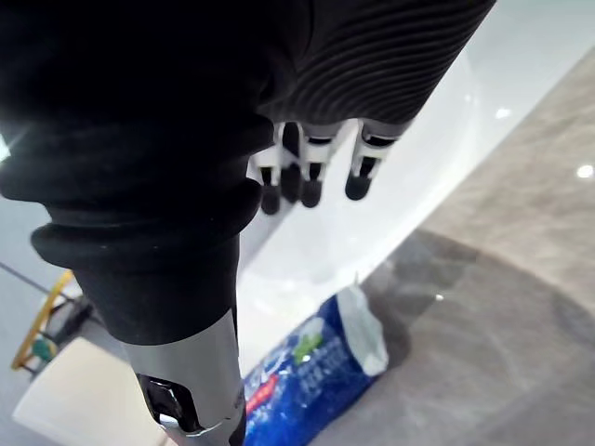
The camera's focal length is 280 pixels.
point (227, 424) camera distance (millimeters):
82
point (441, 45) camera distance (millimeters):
65
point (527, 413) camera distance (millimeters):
136
